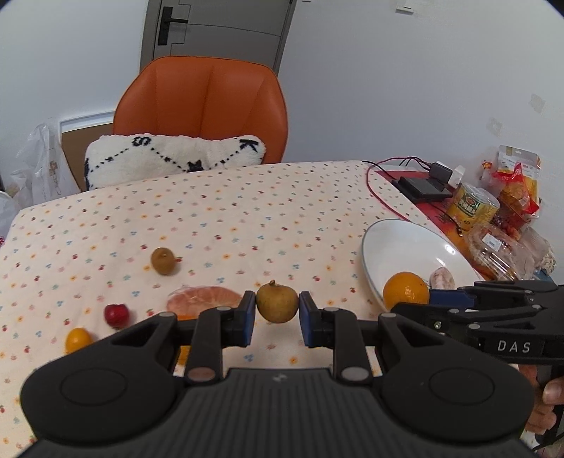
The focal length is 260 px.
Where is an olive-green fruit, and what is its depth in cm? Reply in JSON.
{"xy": [277, 301], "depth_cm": 14.7}
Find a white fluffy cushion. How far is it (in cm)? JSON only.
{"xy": [114, 159], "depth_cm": 51.8}
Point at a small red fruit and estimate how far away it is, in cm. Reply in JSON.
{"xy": [116, 314], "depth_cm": 18.3}
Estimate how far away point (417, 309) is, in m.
0.16
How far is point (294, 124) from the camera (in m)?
1.49
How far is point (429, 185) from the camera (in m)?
0.56
